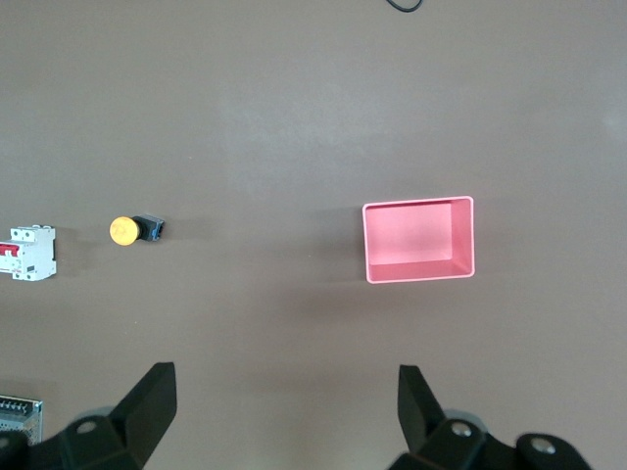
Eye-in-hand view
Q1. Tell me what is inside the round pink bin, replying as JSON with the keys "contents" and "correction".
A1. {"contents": null, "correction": "The pink bin is rectangular, not round, and it is empty."}

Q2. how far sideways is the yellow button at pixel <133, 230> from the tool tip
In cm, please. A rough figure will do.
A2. 23 cm left

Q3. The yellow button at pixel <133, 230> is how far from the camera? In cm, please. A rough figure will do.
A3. 50 cm

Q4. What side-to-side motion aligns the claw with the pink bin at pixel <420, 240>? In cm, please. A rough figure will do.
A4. 17 cm right

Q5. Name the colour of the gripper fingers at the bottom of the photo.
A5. Black

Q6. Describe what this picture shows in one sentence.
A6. Two black gripper fingers reach in over a plain greyish surface holding an empty pink bin, a push button with a yellow cap, a white device with a red part, and a partly visible metal-cased item at the left edge.

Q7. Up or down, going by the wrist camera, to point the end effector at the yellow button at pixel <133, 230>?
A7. up

